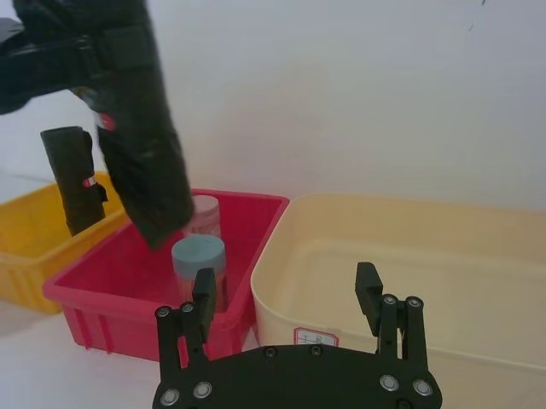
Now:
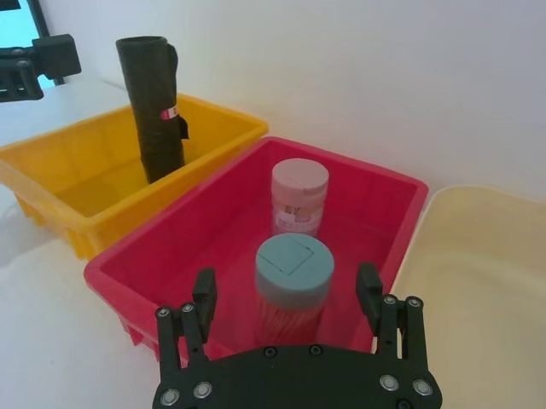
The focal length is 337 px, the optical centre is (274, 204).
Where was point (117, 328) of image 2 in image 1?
[68, 343]
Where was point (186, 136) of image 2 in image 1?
[105, 199]
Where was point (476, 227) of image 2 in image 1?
[326, 220]
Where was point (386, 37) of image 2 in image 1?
[243, 109]
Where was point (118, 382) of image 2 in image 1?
[76, 375]
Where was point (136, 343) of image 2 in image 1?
[86, 347]
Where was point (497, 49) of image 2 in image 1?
[308, 109]
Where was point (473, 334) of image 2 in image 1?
[334, 286]
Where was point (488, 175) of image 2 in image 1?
[330, 188]
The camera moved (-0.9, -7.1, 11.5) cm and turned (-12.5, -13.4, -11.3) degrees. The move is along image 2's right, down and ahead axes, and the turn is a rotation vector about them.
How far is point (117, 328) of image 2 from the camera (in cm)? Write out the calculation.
Same point in image 1: (68, 343)
Lens distortion: small
With the camera's turn undone = (68, 343) rotated by (12.5, 13.4, 11.3) degrees = (158, 225)
Parallax in y = 225 - 328 = -103 px
Pixels from centre = 225 - 204 = 21 px
Depth = (focal length * move down - pixels from centre * move ahead) / parallax = (337 * (-7.1) - 21 * 11.5) / (-103) = (-2392.7 - 241.5) / (-103) = -2634.2 / (-103) = 25.6 cm
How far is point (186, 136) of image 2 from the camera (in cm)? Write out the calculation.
Same point in image 1: (105, 199)
Lens distortion: small
With the camera's turn undone = (105, 199) rotated by (12.5, 13.4, 11.3) degrees = (201, 103)
Parallax in y = 103 - 136 = -33 px
Pixels from centre = 103 - 204 = -101 px
Depth = (focal length * move down - pixels from centre * move ahead) / parallax = (337 * (-7.1) - (-101) * 11.5) / (-33) = (-2392.7 - (-1161.5)) / (-33) = -1231.2 / (-33) = 37.3 cm
